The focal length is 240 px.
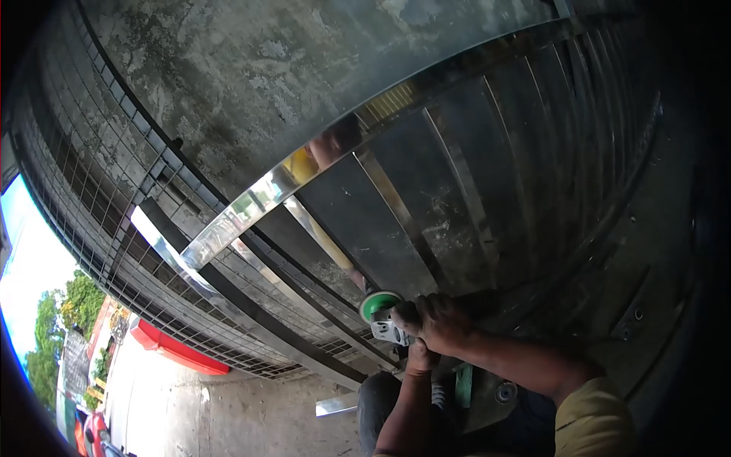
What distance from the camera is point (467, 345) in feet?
1.008

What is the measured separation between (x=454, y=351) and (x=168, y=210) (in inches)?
29.33

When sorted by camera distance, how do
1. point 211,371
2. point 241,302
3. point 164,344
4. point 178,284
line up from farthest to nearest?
point 211,371 → point 164,344 → point 178,284 → point 241,302

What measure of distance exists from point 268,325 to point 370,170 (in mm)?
391

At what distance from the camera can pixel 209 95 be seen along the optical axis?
1.284ft

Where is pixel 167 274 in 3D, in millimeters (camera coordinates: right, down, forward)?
(-593, 178, 569)

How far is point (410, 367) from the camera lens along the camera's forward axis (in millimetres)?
389

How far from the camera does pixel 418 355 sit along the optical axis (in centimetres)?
36.7

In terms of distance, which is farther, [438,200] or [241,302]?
[438,200]

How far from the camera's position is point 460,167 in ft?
1.174

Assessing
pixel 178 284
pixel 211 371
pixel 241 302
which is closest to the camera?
pixel 241 302

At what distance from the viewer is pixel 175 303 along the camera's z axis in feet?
1.985

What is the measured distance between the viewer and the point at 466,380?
0.612 metres

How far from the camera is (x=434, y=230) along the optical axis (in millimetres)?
725

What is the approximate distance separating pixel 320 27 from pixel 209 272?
55.1 centimetres

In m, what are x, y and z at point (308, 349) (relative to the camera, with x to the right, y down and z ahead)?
(-0.108, 0.321, 0.510)

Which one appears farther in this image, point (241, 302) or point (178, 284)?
point (178, 284)

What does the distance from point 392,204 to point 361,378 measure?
1.814 ft

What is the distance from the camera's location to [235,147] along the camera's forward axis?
47.9 centimetres

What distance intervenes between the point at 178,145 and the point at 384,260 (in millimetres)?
683

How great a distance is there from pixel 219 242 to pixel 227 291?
12.8 centimetres

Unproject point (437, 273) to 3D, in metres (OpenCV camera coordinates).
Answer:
(0.175, 0.110, 0.449)
